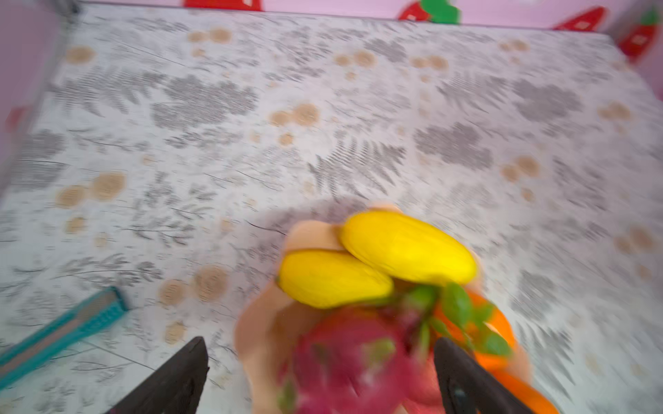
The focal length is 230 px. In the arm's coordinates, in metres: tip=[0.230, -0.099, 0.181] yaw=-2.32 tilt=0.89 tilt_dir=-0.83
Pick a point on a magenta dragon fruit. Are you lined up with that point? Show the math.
Magenta dragon fruit: at (344, 358)
Where the gripper would land if lowered vertically: (310, 339)
Gap right in the picture ≈ 0.024 m
Gap up in the picture ≈ -0.011 m
Picture right, in the arm's axes = (cos(yaw), sin(yaw)) = (cos(-2.32), sin(-2.32)) = (-0.681, -0.732)
Picture up, in the arm's axes = (-sin(yaw), cos(yaw)) = (0.732, -0.681)
Move = gap right × picture right + gap up × picture up = 0.024 × (-0.681, -0.732) + (-0.011) × (0.732, -0.681) = (-0.024, -0.010) m
New position = tip + move = (0.230, -0.099) + (-0.024, -0.010) = (0.206, -0.109) m
Length of the move = √((-0.024)² + (-0.010)²) = 0.026 m
Lined up (within 0.02 m)? 0.026 ≥ 0.02, so no
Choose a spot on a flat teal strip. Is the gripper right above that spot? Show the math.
Flat teal strip: at (60, 333)
Where the gripper would land if lowered vertically: (310, 339)
Gap right in the picture ≈ -0.232 m
Gap up in the picture ≈ 0.006 m
Picture right, in the arm's axes = (cos(yaw), sin(yaw)) = (cos(-2.32), sin(-2.32)) = (-0.681, -0.732)
Picture up, in the arm's axes = (-sin(yaw), cos(yaw)) = (0.732, -0.681)
Move = gap right × picture right + gap up × picture up = -0.232 × (-0.681, -0.732) + 0.006 × (0.732, -0.681) = (0.162, 0.166) m
New position = tip + move = (0.230, -0.099) + (0.162, 0.166) = (0.392, 0.067) m
Length of the move = √(0.162² + 0.166²) = 0.232 m
Lined up (within 0.02 m)? 0.232 ≥ 0.02, so no
